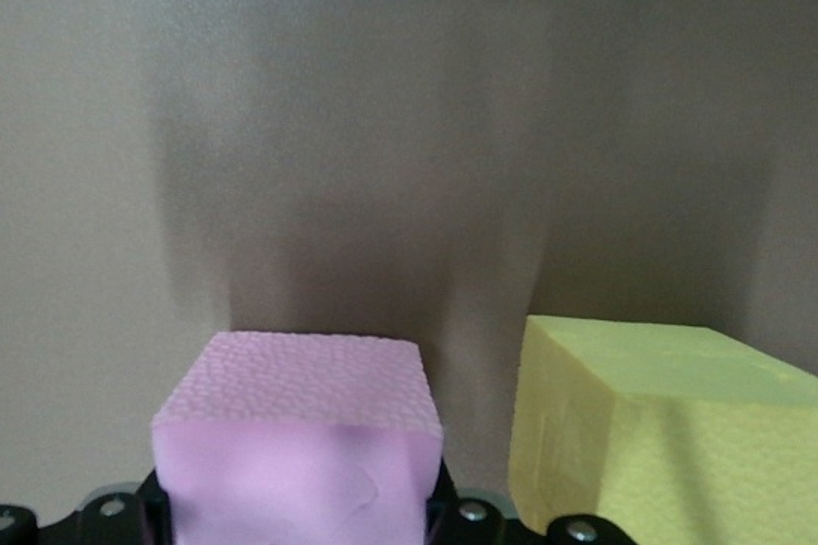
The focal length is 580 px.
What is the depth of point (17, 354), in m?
0.186
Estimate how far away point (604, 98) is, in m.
0.168
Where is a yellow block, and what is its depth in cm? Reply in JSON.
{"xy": [673, 431], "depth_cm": 12.2}
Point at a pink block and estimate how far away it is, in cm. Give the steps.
Pixel: (298, 443)
Edge pixels: (157, 470), (437, 470)
Apparent span = 437 − 157 = 280 px
True span ≈ 5.7 cm
Depth = focal length × true span / apparent span = 580 × 5.7 / 280 = 11.8 cm
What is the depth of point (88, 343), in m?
0.184
